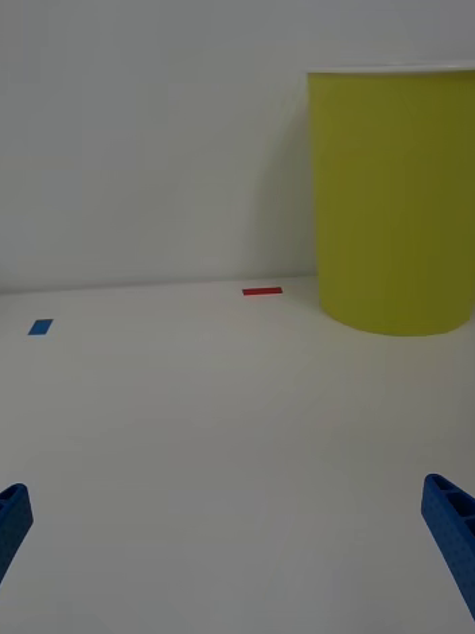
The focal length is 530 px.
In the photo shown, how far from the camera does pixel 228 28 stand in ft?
1.751

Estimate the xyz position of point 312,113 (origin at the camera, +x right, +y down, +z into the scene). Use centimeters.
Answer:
(6.6, -17.9, 47.6)

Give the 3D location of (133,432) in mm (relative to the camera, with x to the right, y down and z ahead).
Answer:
(-76, 85, 382)

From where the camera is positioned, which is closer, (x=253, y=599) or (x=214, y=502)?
(x=253, y=599)

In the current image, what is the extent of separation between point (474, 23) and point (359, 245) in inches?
10.90

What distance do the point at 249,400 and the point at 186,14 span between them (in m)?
0.381

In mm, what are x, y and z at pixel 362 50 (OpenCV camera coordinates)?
(127, -271, 551)

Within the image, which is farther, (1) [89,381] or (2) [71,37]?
(2) [71,37]

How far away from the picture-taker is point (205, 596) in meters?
0.250

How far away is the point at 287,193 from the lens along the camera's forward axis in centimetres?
60.7

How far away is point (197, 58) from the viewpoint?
1.779 ft

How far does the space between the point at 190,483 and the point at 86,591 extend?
0.093 m

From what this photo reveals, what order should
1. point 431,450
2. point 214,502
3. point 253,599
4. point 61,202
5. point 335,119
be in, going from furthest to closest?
point 61,202
point 335,119
point 431,450
point 214,502
point 253,599

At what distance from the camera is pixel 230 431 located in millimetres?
380

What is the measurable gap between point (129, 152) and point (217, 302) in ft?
0.611

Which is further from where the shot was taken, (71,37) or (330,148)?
(71,37)

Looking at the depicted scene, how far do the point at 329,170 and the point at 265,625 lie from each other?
0.369 m

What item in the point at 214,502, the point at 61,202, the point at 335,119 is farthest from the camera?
the point at 61,202

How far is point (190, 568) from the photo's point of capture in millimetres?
267

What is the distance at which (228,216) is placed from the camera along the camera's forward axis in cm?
61.4

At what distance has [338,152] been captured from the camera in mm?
454

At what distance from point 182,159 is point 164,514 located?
0.401m

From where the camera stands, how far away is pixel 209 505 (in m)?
0.311
